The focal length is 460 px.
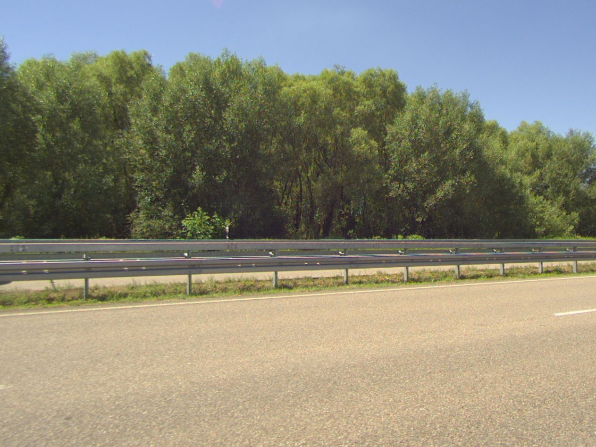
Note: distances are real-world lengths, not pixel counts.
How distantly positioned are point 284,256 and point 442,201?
3056cm

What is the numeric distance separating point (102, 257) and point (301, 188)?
117 feet

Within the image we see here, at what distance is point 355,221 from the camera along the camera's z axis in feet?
138

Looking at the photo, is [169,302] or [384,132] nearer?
[169,302]

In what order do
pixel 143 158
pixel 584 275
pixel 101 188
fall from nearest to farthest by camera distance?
pixel 584 275 < pixel 101 188 < pixel 143 158

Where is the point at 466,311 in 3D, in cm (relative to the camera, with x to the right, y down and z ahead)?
(284, 143, 764)

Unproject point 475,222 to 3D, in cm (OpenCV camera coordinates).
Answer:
(1448, -8, 3687)

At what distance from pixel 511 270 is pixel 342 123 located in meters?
24.4

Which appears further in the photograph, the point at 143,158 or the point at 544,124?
the point at 544,124

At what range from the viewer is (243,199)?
94.0ft

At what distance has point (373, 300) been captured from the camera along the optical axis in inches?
340

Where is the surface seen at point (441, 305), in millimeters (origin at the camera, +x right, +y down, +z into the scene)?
(2602, 1424, 8268)

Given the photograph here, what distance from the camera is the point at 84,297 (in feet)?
28.7

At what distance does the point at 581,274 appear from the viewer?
13.9 metres

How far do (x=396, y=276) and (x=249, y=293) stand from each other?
5048 millimetres

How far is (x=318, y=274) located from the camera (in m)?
12.4

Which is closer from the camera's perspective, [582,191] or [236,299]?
[236,299]

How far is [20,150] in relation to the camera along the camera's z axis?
2698 centimetres

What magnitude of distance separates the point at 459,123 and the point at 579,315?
28.7 m

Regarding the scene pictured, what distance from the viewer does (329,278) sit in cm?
1189

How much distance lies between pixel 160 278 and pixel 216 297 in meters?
2.90

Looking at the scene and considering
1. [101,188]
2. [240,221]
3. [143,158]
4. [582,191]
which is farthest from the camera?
[582,191]

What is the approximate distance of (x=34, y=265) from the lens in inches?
340
